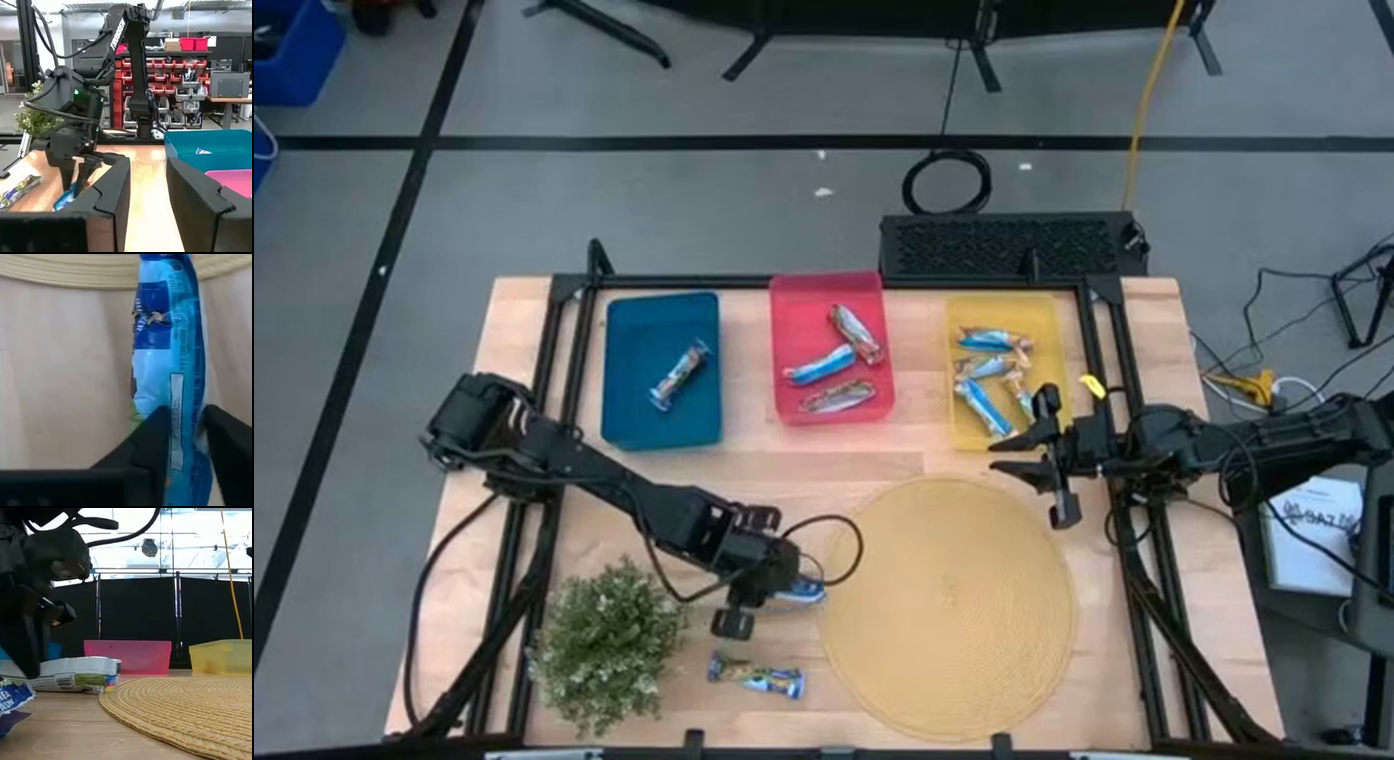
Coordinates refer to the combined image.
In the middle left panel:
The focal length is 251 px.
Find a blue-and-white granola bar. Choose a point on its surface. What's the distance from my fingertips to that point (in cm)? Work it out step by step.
Where the fingertips would meet: pixel (185, 412), depth ≈ 11.0 cm
Blue-and-white granola bar: pixel (164, 336), depth ≈ 9.2 cm
Forward = object depth − fingertip depth = 9.2 − 11.0 = -1.8 cm
Right of the fingertips ≈ -0.9 cm
Down from the fingertips ≈ -3.1 cm
Straight-line distance = √(forward² + right² + down²) = √((-1.8)² + (-0.9)² + (-3.1)²) = 3.7 cm
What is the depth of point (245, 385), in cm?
12.4
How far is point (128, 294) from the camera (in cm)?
11.7
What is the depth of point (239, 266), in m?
0.125
